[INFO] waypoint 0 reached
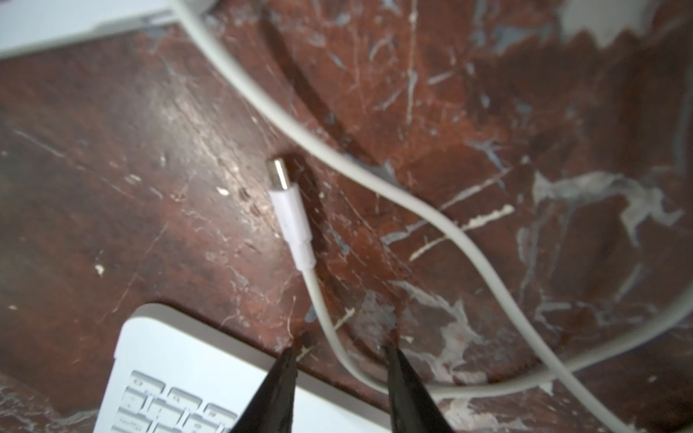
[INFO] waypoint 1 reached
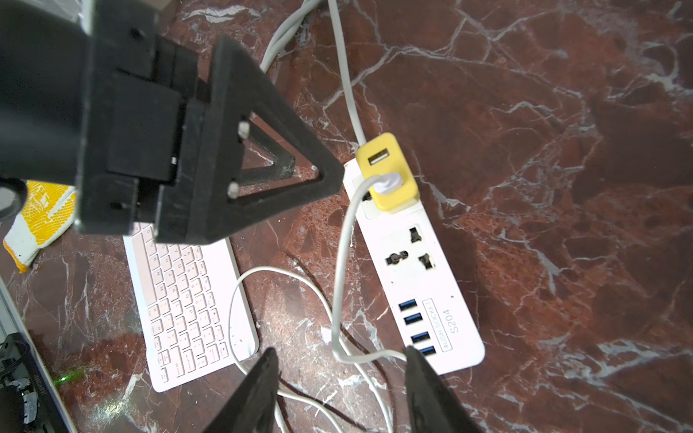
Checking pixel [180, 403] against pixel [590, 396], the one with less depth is pixel [590, 396].
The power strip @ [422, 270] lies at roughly 18 cm from the camera.
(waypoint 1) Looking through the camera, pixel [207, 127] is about 8 cm away.
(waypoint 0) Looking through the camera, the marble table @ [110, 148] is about 7 cm away.
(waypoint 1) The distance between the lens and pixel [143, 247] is 29 cm.
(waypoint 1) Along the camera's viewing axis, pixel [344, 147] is 24 cm out.
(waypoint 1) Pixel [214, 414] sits 25 cm from the camera.
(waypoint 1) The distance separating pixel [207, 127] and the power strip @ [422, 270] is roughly 15 cm.
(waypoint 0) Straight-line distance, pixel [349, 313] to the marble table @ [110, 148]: 9 cm.
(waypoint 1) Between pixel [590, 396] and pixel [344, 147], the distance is 25 cm.
